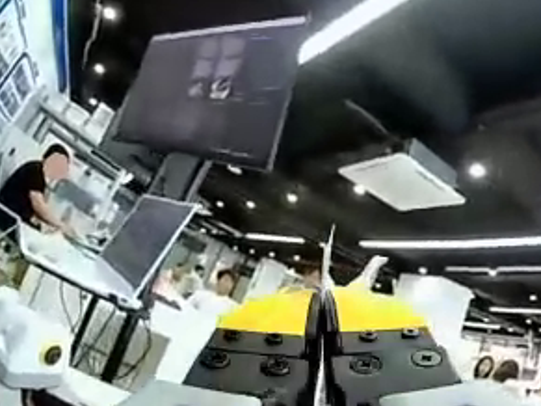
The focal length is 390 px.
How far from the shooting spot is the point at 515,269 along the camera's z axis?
4.84 meters

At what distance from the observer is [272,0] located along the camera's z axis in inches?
105.29

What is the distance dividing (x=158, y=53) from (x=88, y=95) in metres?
5.45

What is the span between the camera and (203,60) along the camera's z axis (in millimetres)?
955

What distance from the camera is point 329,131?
3.90 metres

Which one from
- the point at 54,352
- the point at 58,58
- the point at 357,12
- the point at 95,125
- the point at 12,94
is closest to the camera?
the point at 54,352

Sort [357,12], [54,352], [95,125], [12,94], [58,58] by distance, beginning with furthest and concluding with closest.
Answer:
[95,125] > [58,58] > [12,94] > [357,12] > [54,352]

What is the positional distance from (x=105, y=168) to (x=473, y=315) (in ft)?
17.69

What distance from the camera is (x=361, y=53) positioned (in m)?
2.79

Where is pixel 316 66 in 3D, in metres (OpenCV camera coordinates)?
(0.385, -1.147, 3.135)

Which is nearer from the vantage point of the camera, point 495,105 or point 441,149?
point 495,105

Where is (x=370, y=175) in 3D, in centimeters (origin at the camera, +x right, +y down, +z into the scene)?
(93.4, -24.0, 357.1)

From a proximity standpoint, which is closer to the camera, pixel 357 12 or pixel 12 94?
pixel 357 12

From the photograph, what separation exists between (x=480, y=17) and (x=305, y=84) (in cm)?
171.4

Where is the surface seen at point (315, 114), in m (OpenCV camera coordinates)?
(0.436, -0.865, 3.753)

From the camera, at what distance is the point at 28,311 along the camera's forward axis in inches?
11.37

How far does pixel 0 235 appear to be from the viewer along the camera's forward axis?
2.48 m

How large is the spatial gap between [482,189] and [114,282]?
3.76 meters

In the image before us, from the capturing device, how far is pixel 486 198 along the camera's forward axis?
145.51 inches

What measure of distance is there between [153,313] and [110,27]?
3350 millimetres

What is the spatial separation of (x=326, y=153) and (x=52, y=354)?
415.8 centimetres

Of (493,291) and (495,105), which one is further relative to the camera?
(493,291)

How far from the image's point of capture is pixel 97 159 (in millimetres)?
4732
